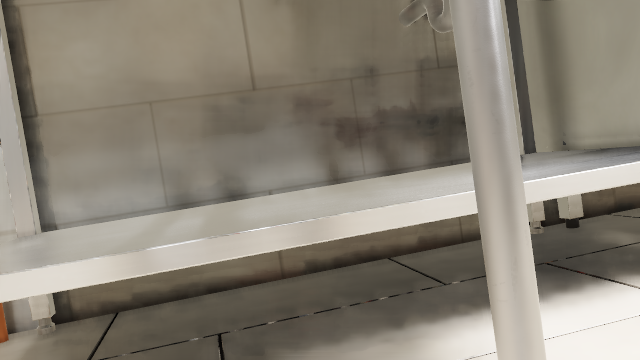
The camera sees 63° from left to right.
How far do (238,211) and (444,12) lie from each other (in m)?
0.52

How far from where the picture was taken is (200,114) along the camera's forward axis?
1.17m

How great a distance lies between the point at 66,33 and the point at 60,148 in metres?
0.24

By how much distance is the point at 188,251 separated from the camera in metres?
0.58

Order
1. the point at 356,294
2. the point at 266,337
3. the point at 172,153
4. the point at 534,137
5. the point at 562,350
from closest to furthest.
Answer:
the point at 562,350 → the point at 266,337 → the point at 356,294 → the point at 172,153 → the point at 534,137

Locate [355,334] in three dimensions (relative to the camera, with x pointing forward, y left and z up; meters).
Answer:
(0.780, -0.053, -0.231)

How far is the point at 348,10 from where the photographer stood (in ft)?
4.07

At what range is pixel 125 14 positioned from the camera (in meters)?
1.13

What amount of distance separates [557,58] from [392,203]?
0.80m

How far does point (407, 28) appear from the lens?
1.27 m

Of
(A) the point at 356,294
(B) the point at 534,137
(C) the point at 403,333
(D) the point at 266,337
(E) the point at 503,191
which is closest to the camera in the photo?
(E) the point at 503,191

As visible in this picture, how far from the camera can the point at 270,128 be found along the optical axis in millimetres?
1203

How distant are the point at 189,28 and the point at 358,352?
804 millimetres

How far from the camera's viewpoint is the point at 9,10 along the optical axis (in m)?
1.08

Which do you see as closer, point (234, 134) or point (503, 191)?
point (503, 191)

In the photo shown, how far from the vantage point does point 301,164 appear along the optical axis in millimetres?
1220

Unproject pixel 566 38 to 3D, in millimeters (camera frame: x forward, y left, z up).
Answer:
(1173, -554, 318)

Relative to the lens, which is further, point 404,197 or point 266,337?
point 266,337

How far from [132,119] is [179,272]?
1.154ft

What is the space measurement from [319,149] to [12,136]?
63.7 centimetres

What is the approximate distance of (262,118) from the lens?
1.20 metres

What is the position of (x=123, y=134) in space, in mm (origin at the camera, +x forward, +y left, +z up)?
(1132, 426, 99)
